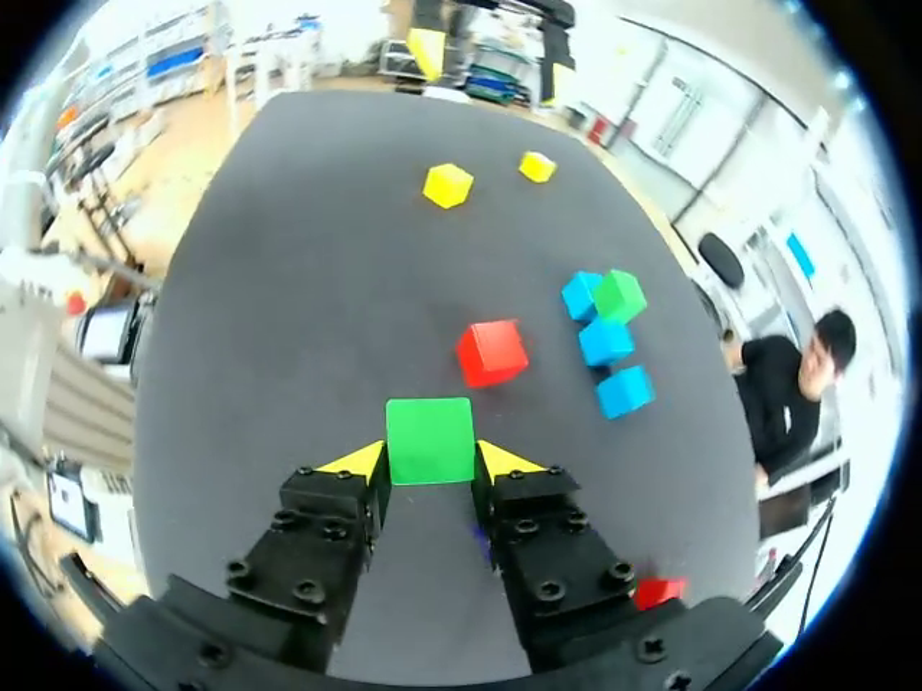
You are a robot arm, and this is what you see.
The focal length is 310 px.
In image pixels, stepping by dx = x of the blue cube @ (625,392) minus x of the yellow cube @ (450,183) moves you which way, left or right?
Answer:
Right.
Would an on-camera flash light the yellow cube @ (450,183) more strongly than the green cube @ (430,431)?
Answer:
No.
If this image were projected onto a see-through screen, is the blue cube @ (625,392) on the left or right for viewers behind the screen?
Answer:
Left.
